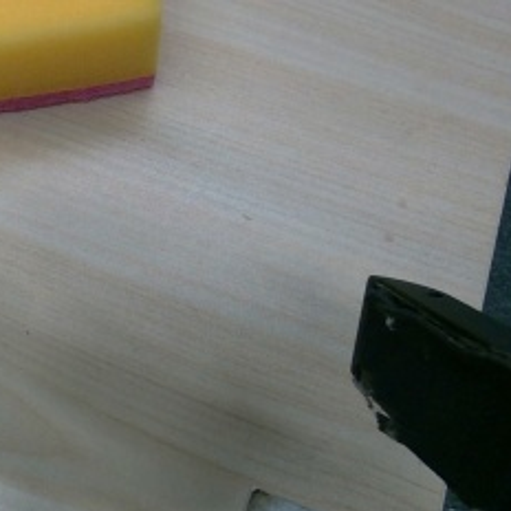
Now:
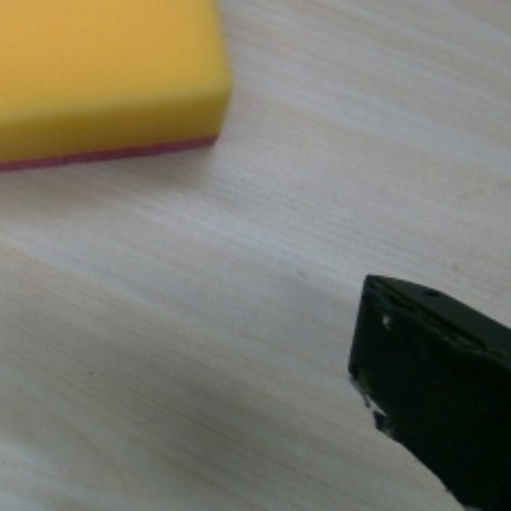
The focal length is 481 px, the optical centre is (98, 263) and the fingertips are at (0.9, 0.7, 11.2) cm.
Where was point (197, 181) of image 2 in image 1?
[135, 127]
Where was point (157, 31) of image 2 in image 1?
out of view
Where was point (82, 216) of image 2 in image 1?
[14, 168]
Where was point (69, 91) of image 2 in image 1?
out of view
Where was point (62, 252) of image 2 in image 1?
out of view
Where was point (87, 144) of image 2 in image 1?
[14, 88]
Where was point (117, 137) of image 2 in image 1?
[46, 78]
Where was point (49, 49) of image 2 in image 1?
out of view
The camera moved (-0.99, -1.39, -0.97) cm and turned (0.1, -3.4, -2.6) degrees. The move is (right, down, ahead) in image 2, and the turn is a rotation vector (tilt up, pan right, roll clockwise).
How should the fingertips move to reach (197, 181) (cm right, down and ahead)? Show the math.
Same point in image 1: (135, 127)
Lens distortion: small
With the camera's turn undone = (135, 127) rotated by (-0.1, 3.4, 2.6) degrees = (170, 129)
Parallax in y = 129 - 181 = -52 px
Pixels from centre = 129 - 263 = -134 px
Depth = (focal length * move down - pixels from centre * move ahead) / parallax = (481 * (-1.39) - (-134) * (-0.97)) / (-52) = (-668.59 - 129.98) / (-52) = -798.57 / (-52) = 15.4 cm
Right of the camera = (x - centre x) * depth / focal length = (197 - 98) * 15.4 / 481 = 3.2 cm
Down from the camera = (y - centre y) * depth / focal length = (181 - 263) * 15.4 / 481 = -2.6 cm
Offset = (right, down, depth) - fingertips = (3.2, -2.6, 15.4) - (0.9, 0.7, 11.2) = (2.3, -3.3, 4.2) cm
Between the fingers? no
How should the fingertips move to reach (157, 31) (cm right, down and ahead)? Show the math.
Same point in image 1: out of view, so can't triangulate
Depth by eye ~ 12.8 cm
Right of the camera = (x - centre x) * depth / focal length = (157 - 98) * 12.8 / 481 = 1.6 cm
Down from the camera = (y - centre y) * depth / focal length = (31 - 263) * 12.8 / 481 = -6.2 cm
Offset = (right, down, depth) - fingertips = (1.6, -6.2, 12.8) - (0.9, 0.7, 11.2) = (0.7, -6.9, 1.6) cm
Between the fingers? no
